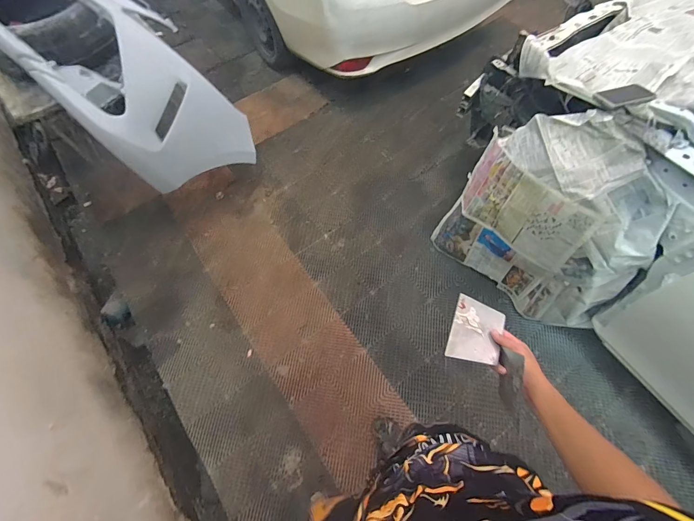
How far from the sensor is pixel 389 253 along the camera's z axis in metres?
1.671

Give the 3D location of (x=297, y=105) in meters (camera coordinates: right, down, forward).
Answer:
(-0.326, -1.029, 2.142)

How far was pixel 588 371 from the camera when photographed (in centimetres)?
128.0

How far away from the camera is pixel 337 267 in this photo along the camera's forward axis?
1.651 m

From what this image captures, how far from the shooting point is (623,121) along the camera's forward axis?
899 mm

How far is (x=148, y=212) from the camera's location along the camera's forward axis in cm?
178.5

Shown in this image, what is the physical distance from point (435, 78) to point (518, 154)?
1.408m

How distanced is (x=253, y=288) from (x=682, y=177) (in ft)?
5.162

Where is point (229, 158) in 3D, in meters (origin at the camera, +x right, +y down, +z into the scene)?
(-0.521, -0.453, 1.430)

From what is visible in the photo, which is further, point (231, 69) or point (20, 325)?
point (231, 69)

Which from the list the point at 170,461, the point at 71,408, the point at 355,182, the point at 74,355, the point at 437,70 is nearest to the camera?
the point at 71,408

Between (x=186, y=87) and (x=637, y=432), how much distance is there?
6.890 feet

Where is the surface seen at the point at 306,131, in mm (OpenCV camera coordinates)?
(-258, -816, 2044)

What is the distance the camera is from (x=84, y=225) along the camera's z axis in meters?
1.910

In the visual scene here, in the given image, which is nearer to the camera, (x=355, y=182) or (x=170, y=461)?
(x=170, y=461)

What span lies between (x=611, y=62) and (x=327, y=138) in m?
1.402

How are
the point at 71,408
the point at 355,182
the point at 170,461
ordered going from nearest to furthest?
the point at 71,408 → the point at 170,461 → the point at 355,182

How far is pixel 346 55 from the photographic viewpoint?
5.484 ft

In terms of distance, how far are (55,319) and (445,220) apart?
5.553 feet

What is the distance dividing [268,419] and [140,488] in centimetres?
45.8

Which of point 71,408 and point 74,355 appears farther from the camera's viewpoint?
point 74,355

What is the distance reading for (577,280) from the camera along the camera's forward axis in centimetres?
112.2

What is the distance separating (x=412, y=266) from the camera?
162.0cm
